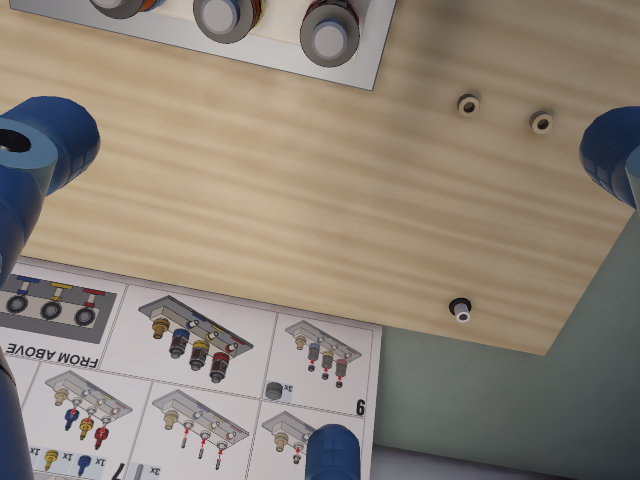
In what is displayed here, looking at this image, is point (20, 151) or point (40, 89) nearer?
point (20, 151)

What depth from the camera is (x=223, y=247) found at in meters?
0.477

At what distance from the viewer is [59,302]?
0.485 metres

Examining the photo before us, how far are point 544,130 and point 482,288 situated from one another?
163mm

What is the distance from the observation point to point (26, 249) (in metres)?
0.487

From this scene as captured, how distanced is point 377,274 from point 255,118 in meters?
0.186

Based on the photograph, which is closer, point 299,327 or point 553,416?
point 299,327

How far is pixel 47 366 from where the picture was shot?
458 millimetres

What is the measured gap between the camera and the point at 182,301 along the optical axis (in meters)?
0.505

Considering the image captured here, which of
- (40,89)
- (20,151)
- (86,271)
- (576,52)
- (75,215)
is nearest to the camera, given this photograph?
(20,151)

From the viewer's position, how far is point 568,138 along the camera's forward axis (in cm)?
40.9

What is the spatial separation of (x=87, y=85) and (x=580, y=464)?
697 millimetres

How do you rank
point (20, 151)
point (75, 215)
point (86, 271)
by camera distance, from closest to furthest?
point (20, 151) → point (75, 215) → point (86, 271)

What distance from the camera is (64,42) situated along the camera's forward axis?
385 mm

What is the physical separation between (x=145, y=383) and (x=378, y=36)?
35.7 cm

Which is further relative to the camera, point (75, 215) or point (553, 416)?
point (553, 416)

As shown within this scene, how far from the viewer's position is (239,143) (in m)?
0.422

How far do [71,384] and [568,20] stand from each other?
1.641 ft

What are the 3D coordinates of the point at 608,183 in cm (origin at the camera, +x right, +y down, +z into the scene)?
(6.0, -1.2, 10.5)

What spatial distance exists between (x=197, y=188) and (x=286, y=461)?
0.838ft

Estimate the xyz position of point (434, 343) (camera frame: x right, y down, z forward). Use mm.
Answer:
(123, 111, 545)

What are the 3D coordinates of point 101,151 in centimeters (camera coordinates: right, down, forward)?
(-18.5, -7.5, 43.1)

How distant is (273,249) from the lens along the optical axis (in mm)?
476
